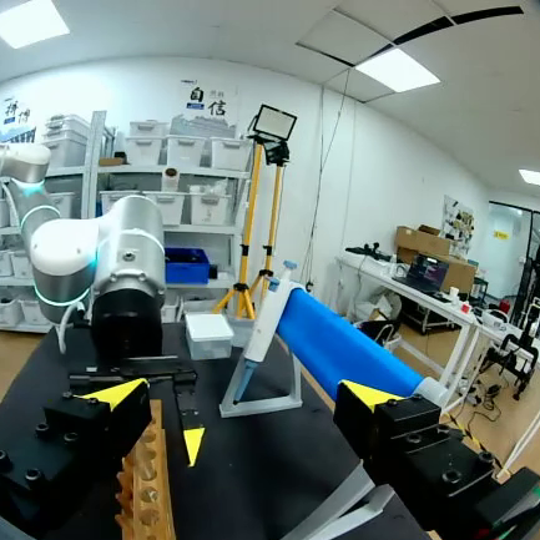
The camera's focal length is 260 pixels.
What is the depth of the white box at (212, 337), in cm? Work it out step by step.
Physical size ≈ 10.7 cm
Edges: (187, 337), (232, 337)
Size in pixels = 232 − 187 = 45 px
Depth = focal length × physical size ÷ size in pixels = 260 × 10.7 ÷ 45 = 61.8 cm
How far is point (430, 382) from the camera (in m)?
0.146
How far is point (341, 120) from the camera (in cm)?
229.2
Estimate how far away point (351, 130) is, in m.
2.356
